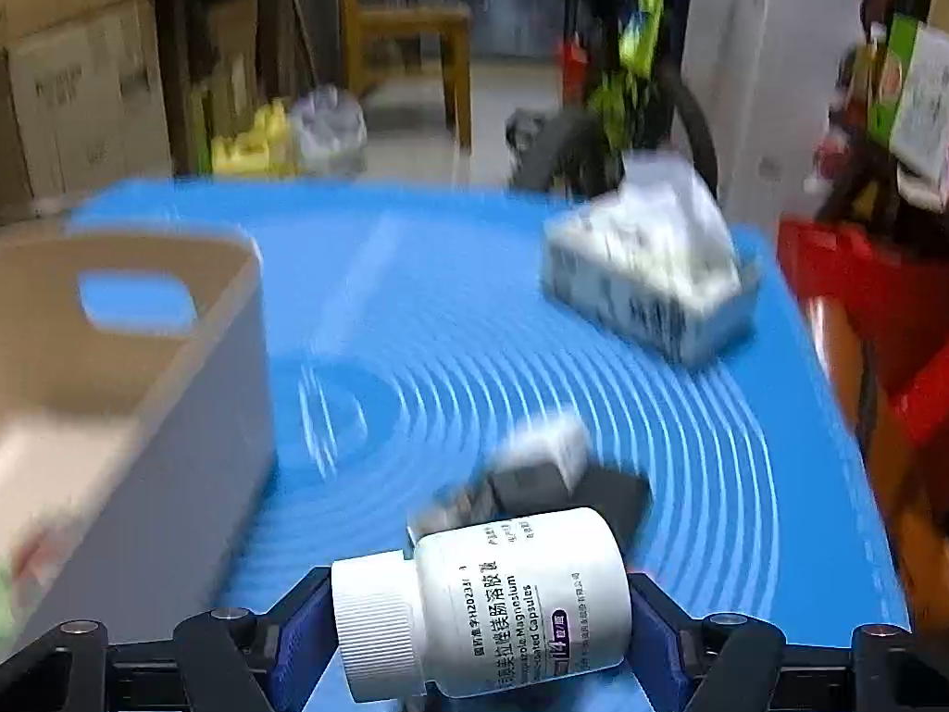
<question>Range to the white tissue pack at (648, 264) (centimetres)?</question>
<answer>43.2 cm.</answer>
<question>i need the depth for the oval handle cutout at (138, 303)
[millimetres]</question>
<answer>477 mm.</answer>
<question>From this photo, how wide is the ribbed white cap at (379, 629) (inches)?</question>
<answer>0.6 in.</answer>
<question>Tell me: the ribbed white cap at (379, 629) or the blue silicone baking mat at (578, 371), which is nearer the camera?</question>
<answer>The ribbed white cap.</answer>
